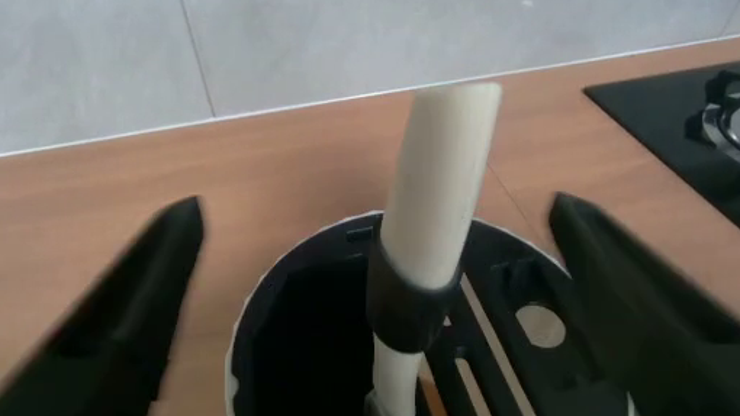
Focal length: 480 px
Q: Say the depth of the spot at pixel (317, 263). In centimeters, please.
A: Roughly 20.9 cm from the viewpoint.
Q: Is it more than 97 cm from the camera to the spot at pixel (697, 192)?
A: no
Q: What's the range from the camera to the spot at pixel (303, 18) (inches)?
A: I'd say 24.4 in.
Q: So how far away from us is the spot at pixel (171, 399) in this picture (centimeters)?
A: Approximately 35.3 cm.
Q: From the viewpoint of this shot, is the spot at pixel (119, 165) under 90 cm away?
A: yes
